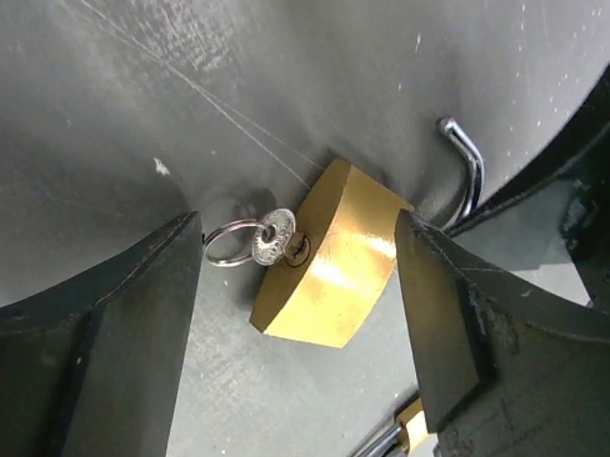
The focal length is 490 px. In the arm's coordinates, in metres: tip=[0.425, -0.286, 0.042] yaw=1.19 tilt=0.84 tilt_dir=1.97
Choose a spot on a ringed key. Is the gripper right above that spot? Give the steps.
Ringed key: pixel (278, 236)
Spot straight below the gripper: (255, 201)
Error right in the image ~ 0.005 m
Error up in the image ~ -0.012 m
Image right, in the arm's axes = (cos(yaw), sin(yaw)) = (cos(1.19), sin(1.19)) = (0.372, 0.928)
Image up, in the arm's axes = (-sin(yaw), cos(yaw)) = (-0.928, 0.372)
Move = error right * image right + error up * image up = 0.005 * (0.372, 0.928) + (-0.012) * (-0.928, 0.372) = (0.013, 0.000) m
New position = tip + move = (0.425, -0.286) + (0.013, 0.000) = (0.438, -0.286) m
Length of the move = sqrt(0.013**2 + 0.000**2) = 0.013 m
Lined up (within 0.02 m)? 0.013 < 0.02, so yes
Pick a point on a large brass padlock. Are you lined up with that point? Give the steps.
Large brass padlock: pixel (329, 267)
Spot straight below the gripper: (255, 201)
Error right in the image ~ 0.020 m
Error up in the image ~ -0.025 m
Image right, in the arm's axes = (cos(yaw), sin(yaw)) = (cos(1.19), sin(1.19)) = (0.372, 0.928)
Image up, in the arm's axes = (-sin(yaw), cos(yaw)) = (-0.928, 0.372)
Move = error right * image right + error up * image up = 0.020 * (0.372, 0.928) + (-0.025) * (-0.928, 0.372) = (0.031, 0.009) m
New position = tip + move = (0.425, -0.286) + (0.031, 0.009) = (0.456, -0.277) m
Length of the move = sqrt(0.031**2 + 0.009**2) = 0.032 m
Lined up (within 0.02 m)? 0.032 >= 0.02, so no
